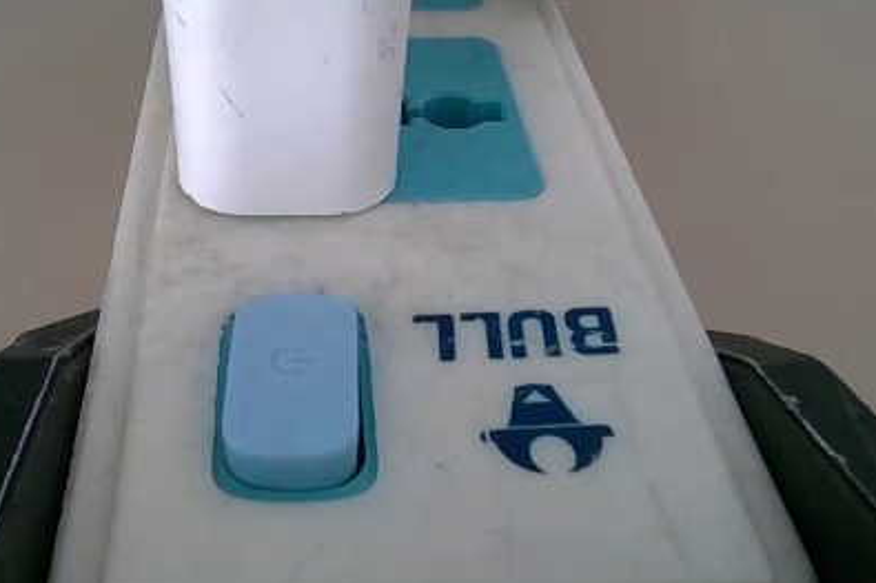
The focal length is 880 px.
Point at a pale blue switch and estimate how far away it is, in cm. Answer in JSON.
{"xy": [291, 437], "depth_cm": 6.7}
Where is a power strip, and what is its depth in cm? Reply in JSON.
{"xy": [497, 557], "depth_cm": 6.5}
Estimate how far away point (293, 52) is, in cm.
8.0
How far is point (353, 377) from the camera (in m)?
0.071
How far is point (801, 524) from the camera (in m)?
0.068
